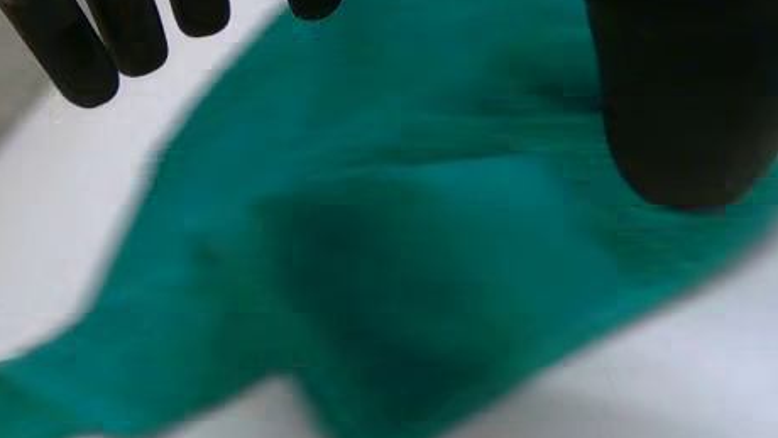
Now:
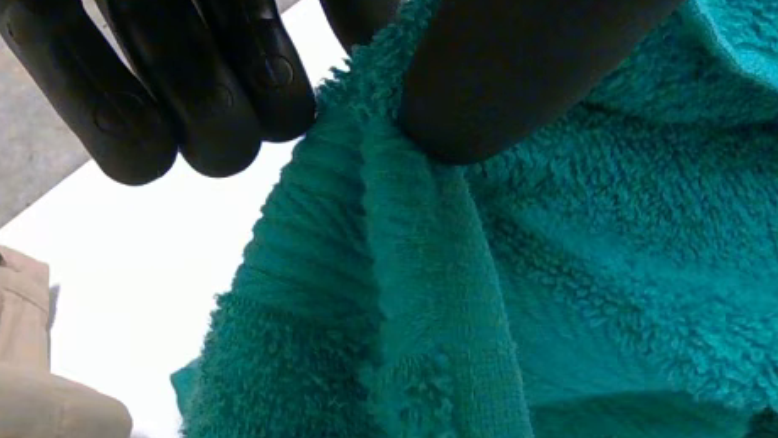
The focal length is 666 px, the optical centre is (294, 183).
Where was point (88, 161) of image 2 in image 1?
out of view
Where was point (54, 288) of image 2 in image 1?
out of view
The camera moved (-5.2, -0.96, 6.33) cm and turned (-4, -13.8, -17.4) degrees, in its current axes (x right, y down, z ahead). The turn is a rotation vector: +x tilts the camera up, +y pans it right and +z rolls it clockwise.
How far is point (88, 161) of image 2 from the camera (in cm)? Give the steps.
In image 1: out of view, so can't triangulate
Depth ~ 60.6 cm
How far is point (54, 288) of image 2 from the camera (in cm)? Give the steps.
In image 1: out of view, so can't triangulate
Depth ~ 42.5 cm
